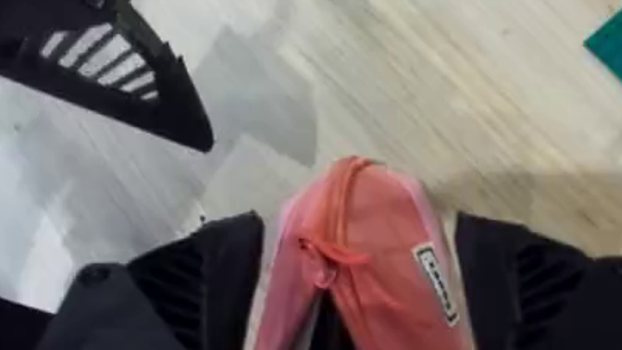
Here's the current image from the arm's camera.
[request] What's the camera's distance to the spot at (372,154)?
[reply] Looks like 29.9 cm.
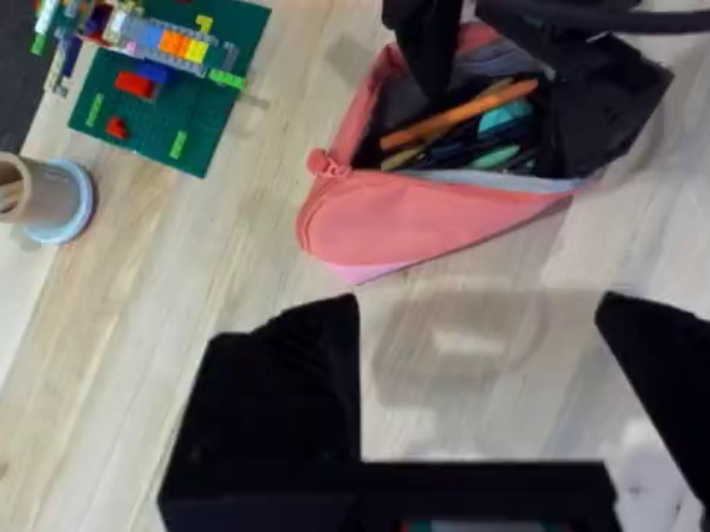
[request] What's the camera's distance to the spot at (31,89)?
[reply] Looks like 167.5 cm.
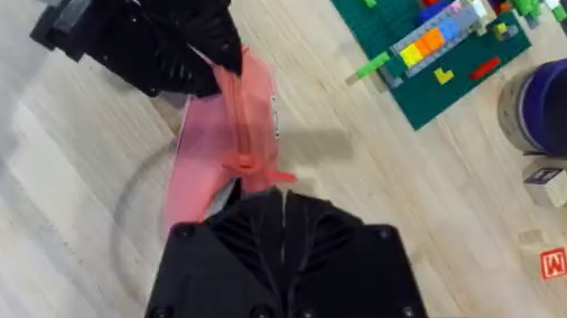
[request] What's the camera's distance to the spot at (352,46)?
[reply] Looks like 41.3 cm.
